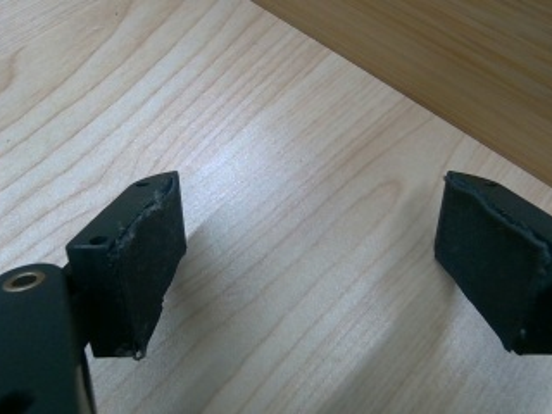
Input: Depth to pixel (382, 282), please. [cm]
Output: 9.9 centimeters, roughly.
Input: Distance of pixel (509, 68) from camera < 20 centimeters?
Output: Yes.
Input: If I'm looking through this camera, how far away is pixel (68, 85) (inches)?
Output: The depth is 5.1 inches.
